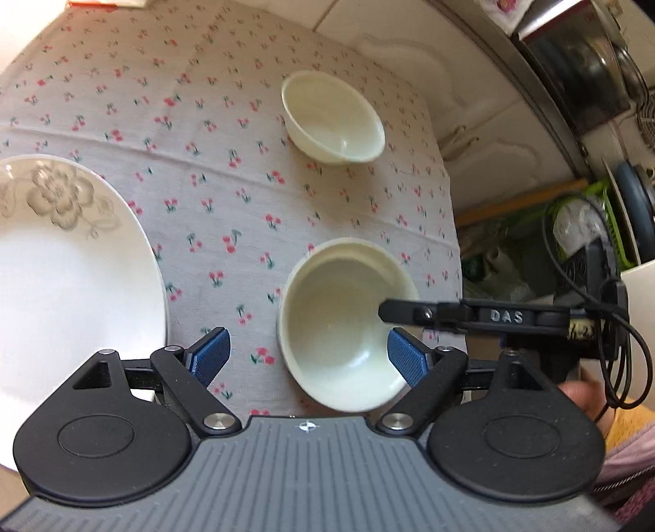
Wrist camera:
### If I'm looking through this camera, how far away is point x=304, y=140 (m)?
0.225 meters

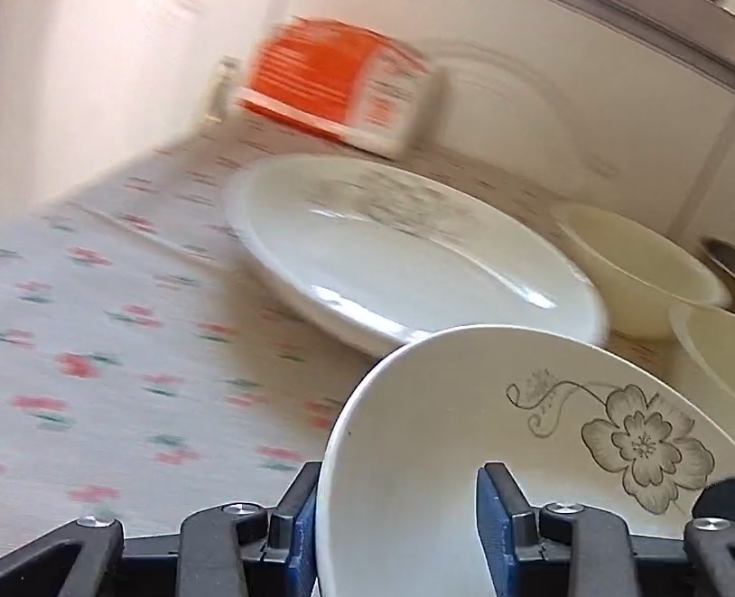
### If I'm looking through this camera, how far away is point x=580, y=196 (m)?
0.497 meters

